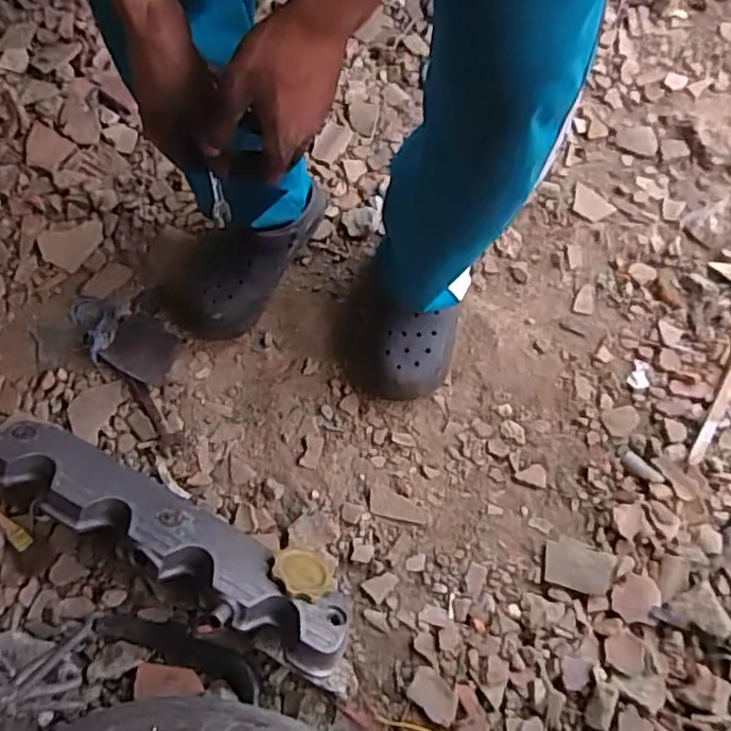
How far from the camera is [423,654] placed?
77.2 cm

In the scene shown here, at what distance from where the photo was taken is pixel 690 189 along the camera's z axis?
40.94 inches

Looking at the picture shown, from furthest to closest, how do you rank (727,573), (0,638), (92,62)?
(92,62), (727,573), (0,638)

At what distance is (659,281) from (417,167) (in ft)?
1.601

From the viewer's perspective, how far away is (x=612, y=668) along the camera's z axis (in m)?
0.794

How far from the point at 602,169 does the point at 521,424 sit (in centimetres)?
45.0

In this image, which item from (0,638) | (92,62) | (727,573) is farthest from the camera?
(92,62)

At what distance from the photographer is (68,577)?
30.28 inches

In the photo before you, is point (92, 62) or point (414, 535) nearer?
point (414, 535)

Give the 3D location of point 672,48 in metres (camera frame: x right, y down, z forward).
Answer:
(0.512, -0.536, 1.170)

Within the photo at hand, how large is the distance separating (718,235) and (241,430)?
744mm

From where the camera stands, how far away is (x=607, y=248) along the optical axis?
3.291ft

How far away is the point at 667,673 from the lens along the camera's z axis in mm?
806

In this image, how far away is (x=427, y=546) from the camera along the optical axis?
82.3 centimetres

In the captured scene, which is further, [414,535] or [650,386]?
[650,386]

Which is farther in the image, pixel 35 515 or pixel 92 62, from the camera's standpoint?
pixel 92 62

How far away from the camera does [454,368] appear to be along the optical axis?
35.87 inches

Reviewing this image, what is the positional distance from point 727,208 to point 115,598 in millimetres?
1007

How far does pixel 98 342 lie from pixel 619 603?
0.749 m

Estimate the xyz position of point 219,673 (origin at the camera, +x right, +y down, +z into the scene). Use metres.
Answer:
(-0.172, 0.359, 0.743)

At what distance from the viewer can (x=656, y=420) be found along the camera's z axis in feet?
2.970

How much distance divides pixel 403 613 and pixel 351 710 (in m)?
0.122

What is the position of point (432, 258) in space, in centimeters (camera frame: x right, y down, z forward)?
(6.5, -10.8, 67.1)
